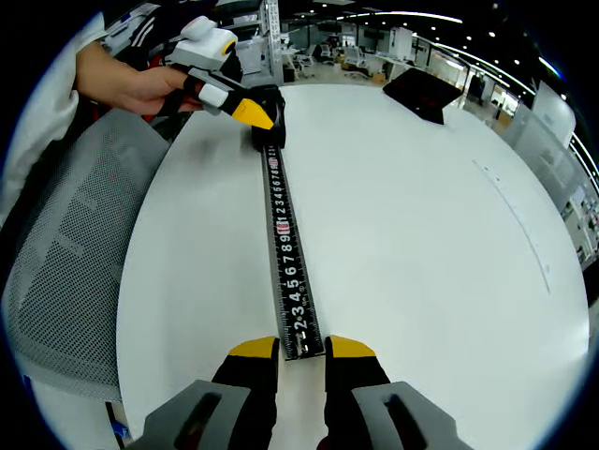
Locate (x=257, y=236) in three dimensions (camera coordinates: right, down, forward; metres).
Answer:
(-0.040, -0.002, 0.175)

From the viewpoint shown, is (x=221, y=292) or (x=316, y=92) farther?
(x=316, y=92)

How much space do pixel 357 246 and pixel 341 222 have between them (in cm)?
2.8

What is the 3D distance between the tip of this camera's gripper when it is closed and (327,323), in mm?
17

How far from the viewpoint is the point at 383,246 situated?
0.553 feet

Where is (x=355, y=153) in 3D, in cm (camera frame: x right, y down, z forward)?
(7.2, -11.6, 24.4)

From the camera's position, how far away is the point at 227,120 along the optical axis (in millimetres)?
327

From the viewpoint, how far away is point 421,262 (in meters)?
0.158

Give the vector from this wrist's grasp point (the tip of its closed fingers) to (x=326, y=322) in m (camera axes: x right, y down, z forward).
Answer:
(0.014, -0.001, 0.010)

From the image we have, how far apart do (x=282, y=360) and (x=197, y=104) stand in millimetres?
320

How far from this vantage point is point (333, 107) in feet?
1.113

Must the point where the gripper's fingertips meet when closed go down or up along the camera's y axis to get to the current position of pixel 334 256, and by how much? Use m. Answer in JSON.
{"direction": "up", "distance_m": 0.047}

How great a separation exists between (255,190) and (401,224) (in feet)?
0.514

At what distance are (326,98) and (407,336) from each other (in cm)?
47.0

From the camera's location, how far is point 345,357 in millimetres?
81

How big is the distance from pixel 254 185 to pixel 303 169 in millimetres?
61

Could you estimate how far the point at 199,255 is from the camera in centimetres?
16.6

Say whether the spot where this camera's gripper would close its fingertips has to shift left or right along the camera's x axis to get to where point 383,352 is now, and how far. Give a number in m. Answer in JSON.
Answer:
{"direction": "right", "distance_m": 0.056}

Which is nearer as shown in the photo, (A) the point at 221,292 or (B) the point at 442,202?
(A) the point at 221,292

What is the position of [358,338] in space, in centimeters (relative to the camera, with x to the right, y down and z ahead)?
(4.1, 7.3, 12.8)

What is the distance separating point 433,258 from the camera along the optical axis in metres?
0.160

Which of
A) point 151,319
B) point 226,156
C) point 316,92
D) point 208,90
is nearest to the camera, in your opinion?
point 151,319

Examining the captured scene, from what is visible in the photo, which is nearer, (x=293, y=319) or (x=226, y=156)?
(x=293, y=319)

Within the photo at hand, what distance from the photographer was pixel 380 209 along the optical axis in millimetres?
191

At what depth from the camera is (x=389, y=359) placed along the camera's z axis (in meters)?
0.118

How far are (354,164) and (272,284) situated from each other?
175 millimetres

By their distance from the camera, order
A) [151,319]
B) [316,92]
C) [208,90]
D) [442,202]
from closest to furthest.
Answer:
[151,319] → [208,90] → [442,202] → [316,92]
